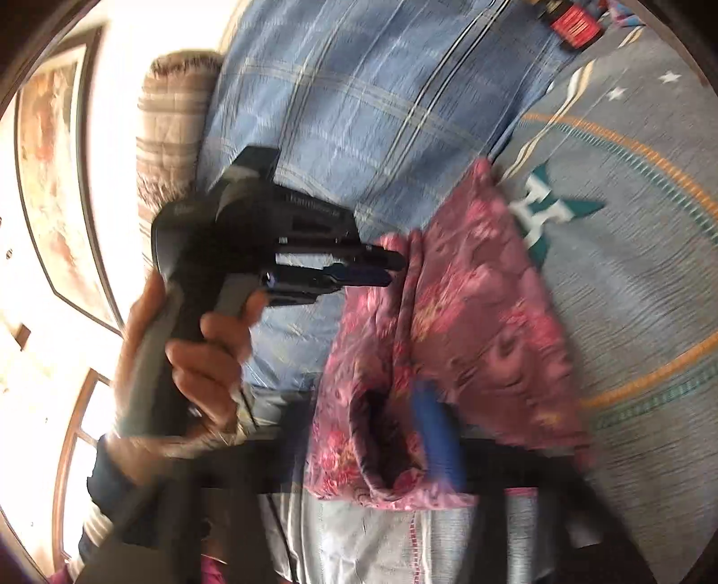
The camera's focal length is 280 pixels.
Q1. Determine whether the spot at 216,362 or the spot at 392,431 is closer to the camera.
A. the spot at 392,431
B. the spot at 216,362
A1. B.

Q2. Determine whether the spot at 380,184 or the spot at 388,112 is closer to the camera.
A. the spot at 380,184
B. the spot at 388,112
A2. B.

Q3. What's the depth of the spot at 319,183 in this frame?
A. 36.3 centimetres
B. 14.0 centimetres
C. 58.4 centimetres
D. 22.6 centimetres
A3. A.

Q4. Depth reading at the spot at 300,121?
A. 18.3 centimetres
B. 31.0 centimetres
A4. B.

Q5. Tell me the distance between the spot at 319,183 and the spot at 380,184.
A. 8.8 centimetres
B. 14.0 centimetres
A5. A.

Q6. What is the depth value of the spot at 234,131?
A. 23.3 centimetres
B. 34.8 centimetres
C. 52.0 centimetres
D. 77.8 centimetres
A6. B.

